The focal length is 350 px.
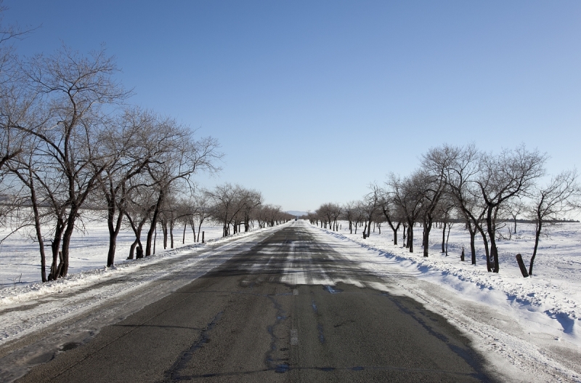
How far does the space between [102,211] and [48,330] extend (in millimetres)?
10839

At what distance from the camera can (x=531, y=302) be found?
25.3 ft

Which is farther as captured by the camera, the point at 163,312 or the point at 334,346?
the point at 163,312

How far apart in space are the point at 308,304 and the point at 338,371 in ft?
11.2

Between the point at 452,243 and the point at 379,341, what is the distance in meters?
54.2

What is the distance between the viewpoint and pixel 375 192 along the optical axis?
1644 inches

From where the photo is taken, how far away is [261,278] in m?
11.0

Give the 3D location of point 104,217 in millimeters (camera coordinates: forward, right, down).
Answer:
(14930, -7888, 1111)

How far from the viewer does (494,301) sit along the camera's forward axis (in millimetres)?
8289

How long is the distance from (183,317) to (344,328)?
2829 millimetres

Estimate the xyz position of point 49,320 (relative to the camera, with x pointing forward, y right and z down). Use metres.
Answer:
(5.84, -4.01, 2.15)

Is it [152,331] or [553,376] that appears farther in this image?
[152,331]

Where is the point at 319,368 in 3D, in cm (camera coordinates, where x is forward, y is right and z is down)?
(412, 34, 208)

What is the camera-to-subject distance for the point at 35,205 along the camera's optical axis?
39.5 ft

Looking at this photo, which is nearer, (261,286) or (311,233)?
(261,286)

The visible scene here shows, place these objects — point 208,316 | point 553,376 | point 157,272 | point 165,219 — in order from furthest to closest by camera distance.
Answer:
1. point 165,219
2. point 157,272
3. point 208,316
4. point 553,376

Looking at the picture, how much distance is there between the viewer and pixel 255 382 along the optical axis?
3715 mm

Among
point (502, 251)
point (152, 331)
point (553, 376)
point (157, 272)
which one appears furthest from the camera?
point (502, 251)

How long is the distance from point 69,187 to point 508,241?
57722 mm

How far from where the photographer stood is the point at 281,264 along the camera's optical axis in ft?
48.3

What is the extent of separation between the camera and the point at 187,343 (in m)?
4.91

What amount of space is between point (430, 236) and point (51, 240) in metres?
68.1

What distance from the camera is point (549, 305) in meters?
7.36
